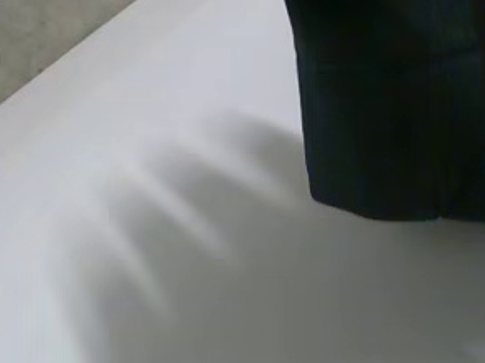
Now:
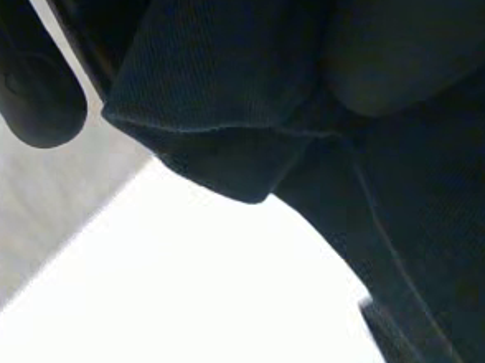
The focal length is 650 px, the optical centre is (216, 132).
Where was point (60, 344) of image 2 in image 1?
[10, 148]
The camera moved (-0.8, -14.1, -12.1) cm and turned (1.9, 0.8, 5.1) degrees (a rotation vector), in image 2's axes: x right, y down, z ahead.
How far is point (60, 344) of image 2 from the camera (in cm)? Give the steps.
Same point in image 1: (10, 148)
Lens distortion: small
With the camera's turn undone = (10, 148) rotated by (-1.9, -0.8, -5.1) degrees = (3, 188)
Parallax in y = 188 - 344 = -156 px
Pixels from centre = 188 - 132 = 56 px
Depth = (focal length * move down - pixels from centre * move ahead) / parallax = (650 * (-14.1) - 56 * (-12.1)) / (-156) = (-9165 - (-677.6)) / (-156) = -8487.4 / (-156) = 54.4 cm
